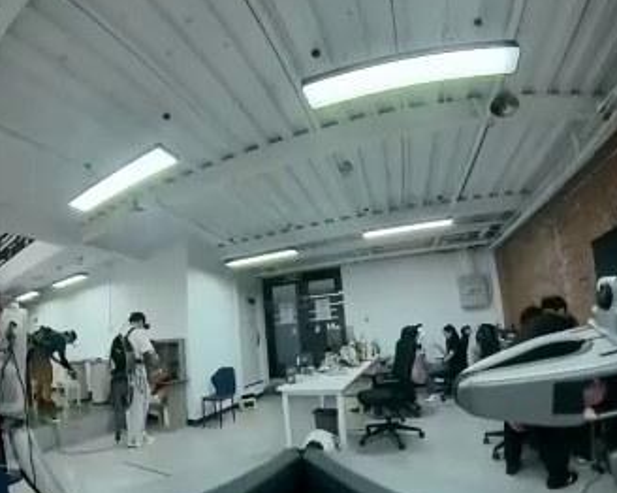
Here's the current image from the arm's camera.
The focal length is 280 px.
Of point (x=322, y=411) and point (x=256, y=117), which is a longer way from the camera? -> Point (x=322, y=411)
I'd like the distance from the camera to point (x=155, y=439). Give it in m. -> 2.62m
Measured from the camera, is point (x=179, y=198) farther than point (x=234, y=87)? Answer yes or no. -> Yes
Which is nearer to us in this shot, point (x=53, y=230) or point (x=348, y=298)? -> Point (x=53, y=230)
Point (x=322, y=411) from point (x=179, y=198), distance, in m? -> 2.79m
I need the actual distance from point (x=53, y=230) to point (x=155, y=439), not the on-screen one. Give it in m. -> 2.98m
